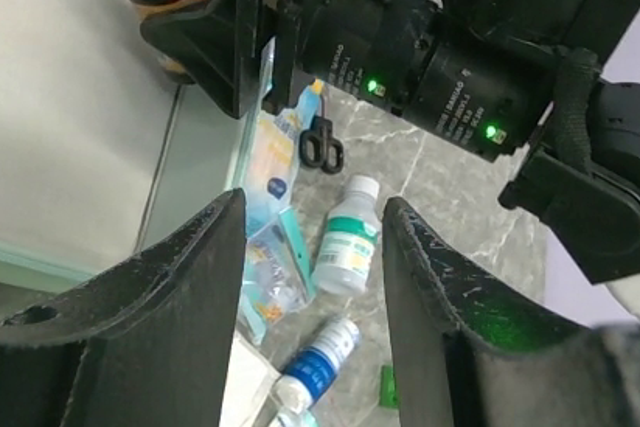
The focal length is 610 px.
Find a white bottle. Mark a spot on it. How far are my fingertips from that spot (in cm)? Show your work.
Where the fingertips would meet: at (313, 208), depth ≈ 14.9 cm
White bottle: at (342, 270), depth ≈ 48.8 cm
Forward = object depth − fingertip depth = 48.8 − 14.9 = 33.9 cm
Right of the fingertips ≈ 1.0 cm
Down from the fingertips ≈ 9.1 cm
Total distance = √(forward² + right² + down²) = √(33.9² + 1.0² + 9.1²) = 35.1 cm
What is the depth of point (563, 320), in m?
0.076
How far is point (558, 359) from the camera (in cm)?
4.1
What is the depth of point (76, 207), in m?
0.357
